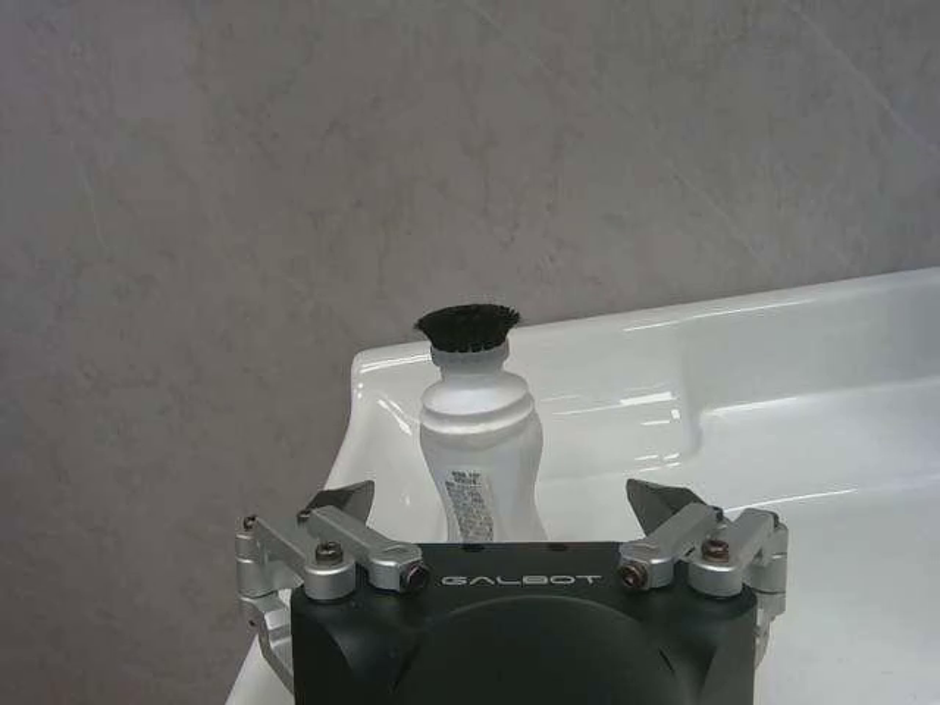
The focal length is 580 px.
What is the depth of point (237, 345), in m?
0.415
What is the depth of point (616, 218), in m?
0.370
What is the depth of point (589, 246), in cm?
37.8
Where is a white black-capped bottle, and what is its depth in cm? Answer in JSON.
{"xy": [476, 441], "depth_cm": 18.8}
